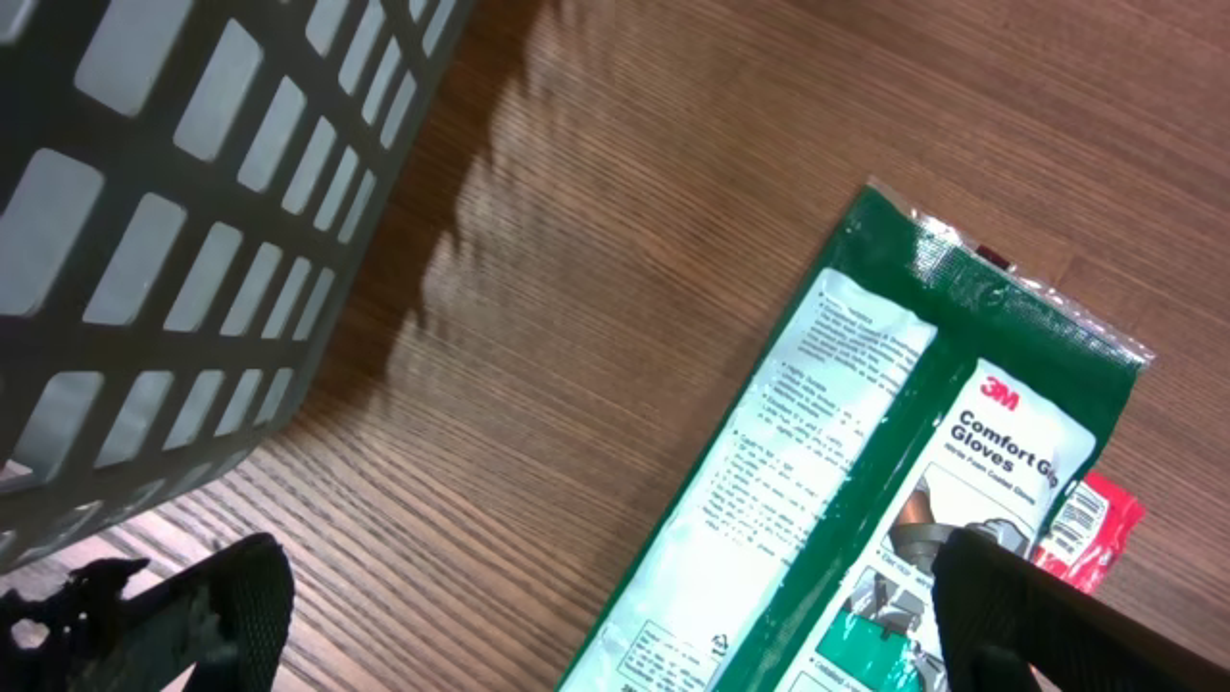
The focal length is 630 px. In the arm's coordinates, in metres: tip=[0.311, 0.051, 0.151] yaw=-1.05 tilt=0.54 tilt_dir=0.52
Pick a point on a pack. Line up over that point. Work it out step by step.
Pack: at (919, 420)
Where the gripper would land: (613, 464)
Error right in the picture ≈ 0.120 m
Error up in the picture ≈ 0.020 m
Picture right, in the arm's axes = (cos(yaw), sin(yaw)) = (cos(-1.05), sin(-1.05)) = (0.498, -0.867)
Picture up, in the arm's axes = (-sin(yaw), cos(yaw)) = (0.867, 0.498)
Move = error right × picture right + error up × picture up = 0.120 × (0.498, -0.867) + 0.020 × (0.867, 0.498) = (0.077, -0.094) m
New position = tip + move = (0.311, 0.051) + (0.077, -0.094) = (0.388, -0.043) m
Distance to move = √(0.077² + (-0.094)²) = 0.122 m
Lined up before the move (within 0.02 m)? 0.122 ≥ 0.02, so no
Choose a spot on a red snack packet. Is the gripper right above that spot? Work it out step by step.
Red snack packet: at (1082, 546)
Where the gripper would land: (613, 464)
Error right in the picture ≈ 0.190 m
Error up in the picture ≈ -0.031 m
Picture right, in the arm's axes = (cos(yaw), sin(yaw)) = (cos(-1.05), sin(-1.05)) = (0.498, -0.867)
Picture up, in the arm's axes = (-sin(yaw), cos(yaw)) = (0.867, 0.498)
Move = error right × picture right + error up × picture up = 0.190 × (0.498, -0.867) + (-0.031) × (0.867, 0.498) = (0.068, -0.180) m
New position = tip + move = (0.311, 0.051) + (0.068, -0.180) = (0.379, -0.129) m
Distance to move = √(0.068² + (-0.180)²) = 0.192 m
Lined up (within 0.02 m)? 0.192 ≥ 0.02, so no
